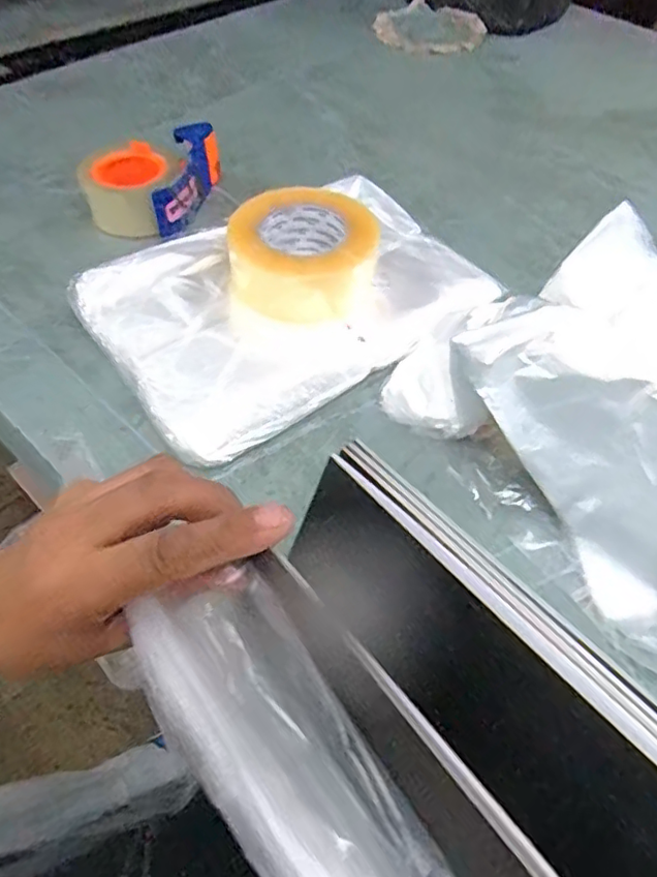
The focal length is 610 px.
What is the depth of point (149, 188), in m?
0.649
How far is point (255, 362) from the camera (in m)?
0.535
